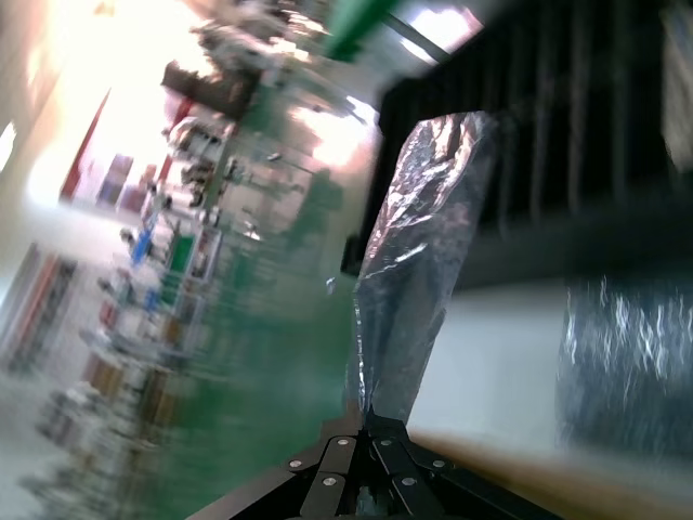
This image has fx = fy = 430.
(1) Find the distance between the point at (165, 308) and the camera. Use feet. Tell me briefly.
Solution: The depth of the point at (165, 308) is 17.3 ft.
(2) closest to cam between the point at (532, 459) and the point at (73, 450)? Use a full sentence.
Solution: Of the point at (532, 459) and the point at (73, 450), the camera is closer to the point at (532, 459).
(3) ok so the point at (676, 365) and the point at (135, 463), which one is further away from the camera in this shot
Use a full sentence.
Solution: Between the point at (676, 365) and the point at (135, 463), the object deeper in the scene is the point at (135, 463).
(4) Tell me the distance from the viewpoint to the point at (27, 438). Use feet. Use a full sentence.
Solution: The camera sees the point at (27, 438) at a depth of 16.3 ft.
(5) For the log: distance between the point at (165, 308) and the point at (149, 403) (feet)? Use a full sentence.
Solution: Between the point at (165, 308) and the point at (149, 403), the distance is 3.9 ft.
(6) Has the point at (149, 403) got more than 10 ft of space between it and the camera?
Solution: yes
